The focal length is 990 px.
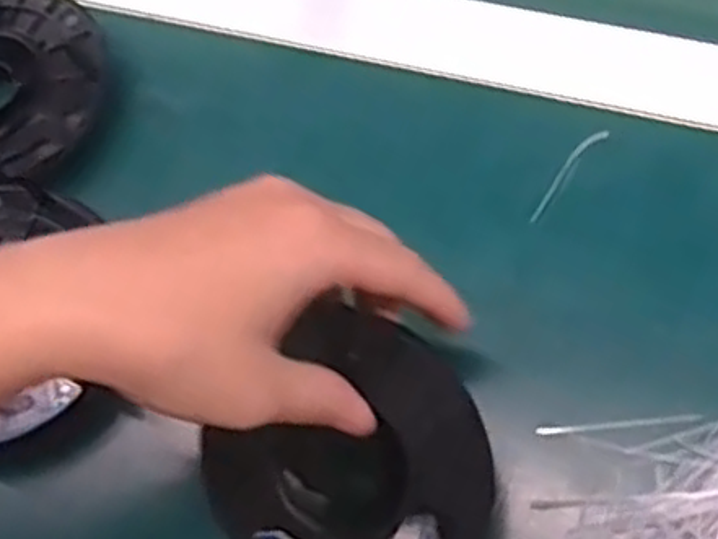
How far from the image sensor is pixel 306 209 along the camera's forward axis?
28.9 cm

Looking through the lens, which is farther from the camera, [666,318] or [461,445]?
[666,318]

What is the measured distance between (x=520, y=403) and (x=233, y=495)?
0.10 metres

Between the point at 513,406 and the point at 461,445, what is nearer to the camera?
the point at 461,445

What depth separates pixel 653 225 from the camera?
0.37 metres

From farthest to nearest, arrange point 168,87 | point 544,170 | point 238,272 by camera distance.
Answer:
point 168,87, point 544,170, point 238,272

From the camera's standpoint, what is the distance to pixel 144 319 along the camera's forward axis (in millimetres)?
263

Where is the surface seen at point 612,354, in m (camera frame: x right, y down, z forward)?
(0.093, 0.031, 0.352)

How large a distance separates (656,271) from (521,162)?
70 mm

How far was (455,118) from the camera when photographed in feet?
1.33

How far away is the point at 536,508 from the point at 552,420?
0.03 metres

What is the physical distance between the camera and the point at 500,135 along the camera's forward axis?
0.40m

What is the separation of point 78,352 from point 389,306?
0.10 meters

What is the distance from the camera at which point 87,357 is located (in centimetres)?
25.9

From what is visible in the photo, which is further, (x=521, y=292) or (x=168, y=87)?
(x=168, y=87)

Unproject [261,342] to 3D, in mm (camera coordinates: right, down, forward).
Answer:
(-26, 20, 281)

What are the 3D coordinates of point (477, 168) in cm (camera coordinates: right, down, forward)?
(4.8, -4.0, 39.1)

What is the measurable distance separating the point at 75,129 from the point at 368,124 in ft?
0.39

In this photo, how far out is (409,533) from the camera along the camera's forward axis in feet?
1.00

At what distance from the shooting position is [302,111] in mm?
418

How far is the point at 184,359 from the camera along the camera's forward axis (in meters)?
0.27

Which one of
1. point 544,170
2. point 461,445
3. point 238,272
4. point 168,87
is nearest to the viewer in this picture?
point 238,272

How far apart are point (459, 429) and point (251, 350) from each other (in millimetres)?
71
